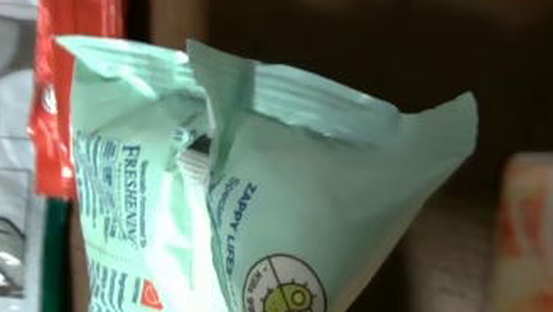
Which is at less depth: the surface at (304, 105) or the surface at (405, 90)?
the surface at (304, 105)
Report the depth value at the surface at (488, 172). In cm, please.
approximately 12.4 cm
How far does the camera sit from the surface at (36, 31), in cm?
approximately 15.2 cm
